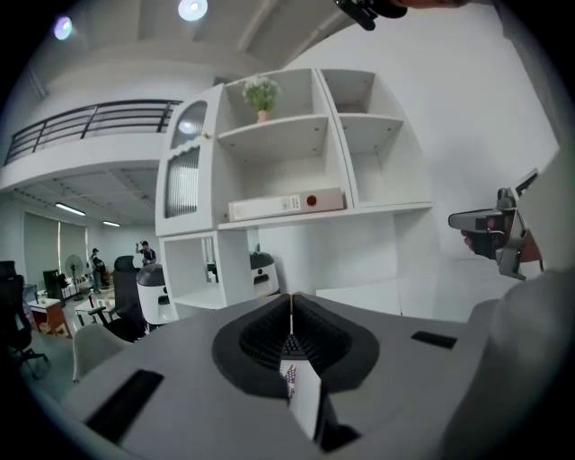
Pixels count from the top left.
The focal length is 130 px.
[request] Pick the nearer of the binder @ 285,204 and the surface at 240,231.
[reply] The binder @ 285,204 sits closer.
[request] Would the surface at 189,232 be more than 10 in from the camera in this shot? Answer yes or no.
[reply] yes
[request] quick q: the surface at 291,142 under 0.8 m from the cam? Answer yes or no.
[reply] yes
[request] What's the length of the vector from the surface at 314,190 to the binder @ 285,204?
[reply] Estimated: 85 mm.
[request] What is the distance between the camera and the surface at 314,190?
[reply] Maybe 339 mm.
